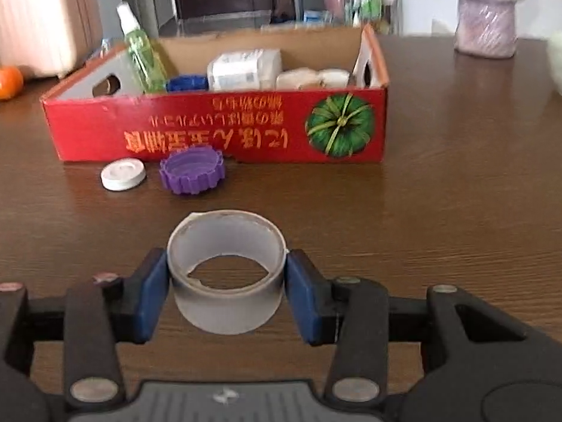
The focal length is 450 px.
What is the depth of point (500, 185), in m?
0.319
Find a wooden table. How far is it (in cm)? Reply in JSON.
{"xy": [495, 178], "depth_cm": 33.0}
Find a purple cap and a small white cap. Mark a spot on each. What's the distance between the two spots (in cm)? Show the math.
Purple cap: at (192, 172), depth ≈ 36.2 cm
Small white cap: at (123, 175), depth ≈ 39.6 cm
Gap across the image ≈ 6.6 cm
Depth gap = 39.6 - 36.2 = 3.4 cm
Total distance = √(gap across the image² + depth gap²) = √(6.6² + 3.4²) = 7.4 cm
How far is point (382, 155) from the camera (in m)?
0.373
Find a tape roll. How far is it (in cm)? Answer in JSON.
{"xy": [226, 270], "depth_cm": 27.7}
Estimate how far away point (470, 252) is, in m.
0.261
